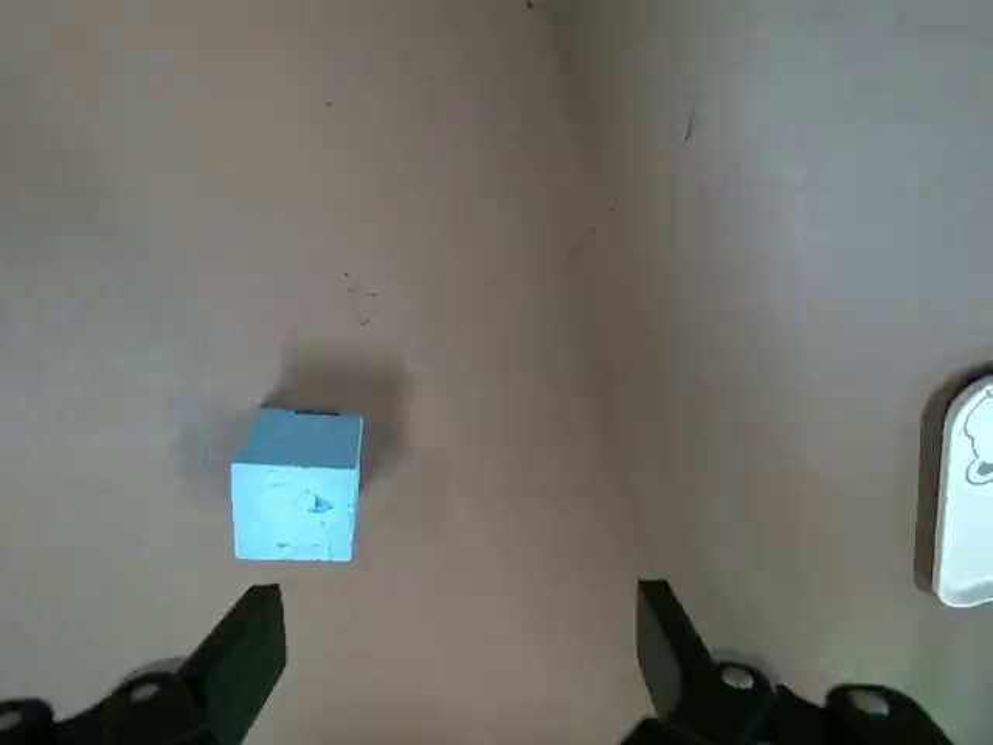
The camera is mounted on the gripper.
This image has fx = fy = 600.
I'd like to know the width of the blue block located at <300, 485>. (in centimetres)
Approx. 6.4 cm.
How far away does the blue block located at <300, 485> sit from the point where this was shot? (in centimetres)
Approx. 30.9 cm.
